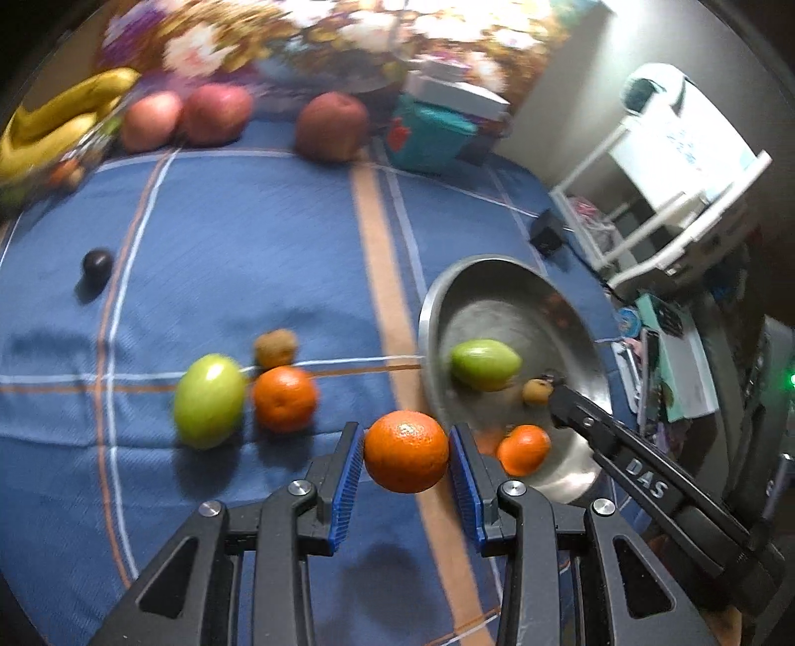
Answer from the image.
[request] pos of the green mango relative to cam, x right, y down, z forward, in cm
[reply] 5.8, 1.0, 21.1
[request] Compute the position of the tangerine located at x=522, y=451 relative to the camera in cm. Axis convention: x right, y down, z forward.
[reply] 8.5, 7.2, 19.6
